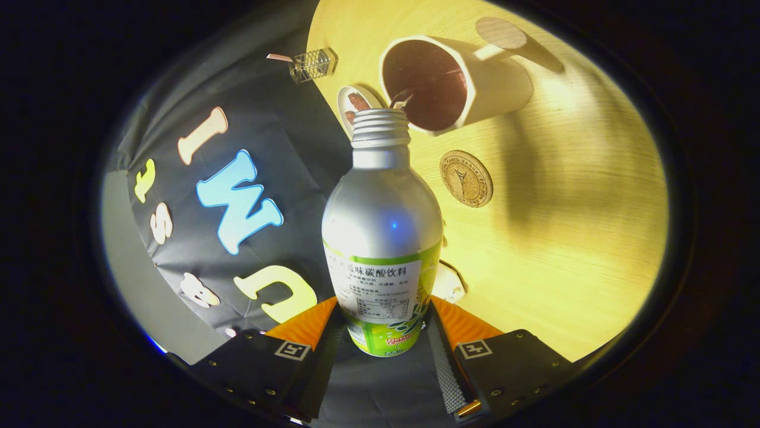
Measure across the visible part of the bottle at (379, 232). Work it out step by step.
True span ≈ 5.7 cm
Edges: (322, 232), (443, 232)
Span in the image = 443 − 322 = 121 px
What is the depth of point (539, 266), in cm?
23.7
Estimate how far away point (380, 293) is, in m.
0.087
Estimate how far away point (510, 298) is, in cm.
35.5
